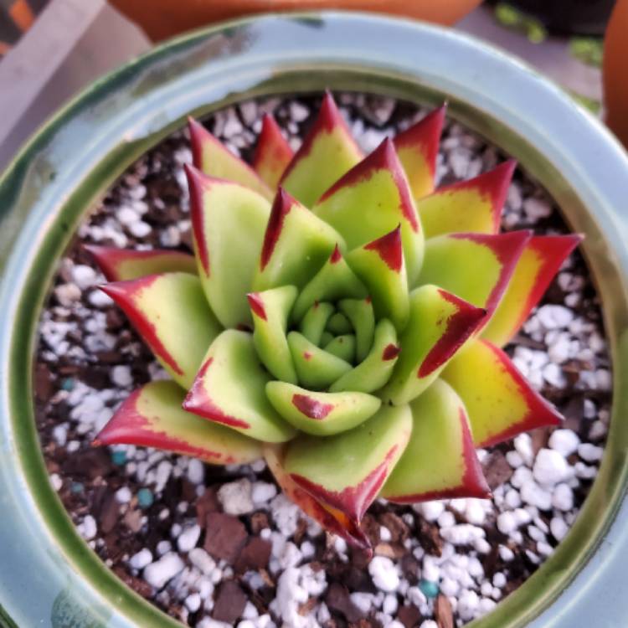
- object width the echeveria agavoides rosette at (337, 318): 74 mm
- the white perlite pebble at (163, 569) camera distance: 196 mm
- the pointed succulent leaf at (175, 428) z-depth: 188 mm
